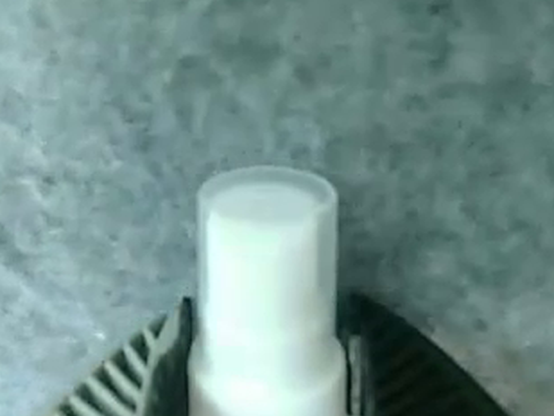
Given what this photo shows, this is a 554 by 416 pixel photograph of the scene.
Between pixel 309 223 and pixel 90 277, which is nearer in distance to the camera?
pixel 309 223

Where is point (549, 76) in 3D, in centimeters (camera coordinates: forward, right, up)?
(11.7, 3.9, 1.9)

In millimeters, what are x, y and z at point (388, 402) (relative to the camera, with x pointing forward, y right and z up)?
(105, 15, -26)

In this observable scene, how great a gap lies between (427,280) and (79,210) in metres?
0.06

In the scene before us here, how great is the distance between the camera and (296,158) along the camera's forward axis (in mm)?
122

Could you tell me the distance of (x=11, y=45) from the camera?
11.8 centimetres

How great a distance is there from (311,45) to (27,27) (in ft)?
0.13

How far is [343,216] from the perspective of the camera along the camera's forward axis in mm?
125

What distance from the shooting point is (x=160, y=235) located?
12.7cm

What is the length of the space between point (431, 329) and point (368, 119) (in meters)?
0.04

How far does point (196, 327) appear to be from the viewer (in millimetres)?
131

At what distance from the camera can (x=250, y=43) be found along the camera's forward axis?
0.12 metres

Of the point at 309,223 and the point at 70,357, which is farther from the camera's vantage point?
the point at 70,357

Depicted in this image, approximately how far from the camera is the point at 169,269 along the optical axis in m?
0.13

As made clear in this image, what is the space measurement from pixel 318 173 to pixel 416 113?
0.056 feet

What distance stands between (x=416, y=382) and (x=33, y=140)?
66mm

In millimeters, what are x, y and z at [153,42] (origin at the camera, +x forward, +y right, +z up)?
(117, -18, 24)

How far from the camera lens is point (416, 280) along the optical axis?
128mm

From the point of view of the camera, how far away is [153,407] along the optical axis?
10.6 centimetres

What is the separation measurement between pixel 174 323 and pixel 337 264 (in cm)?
2.7
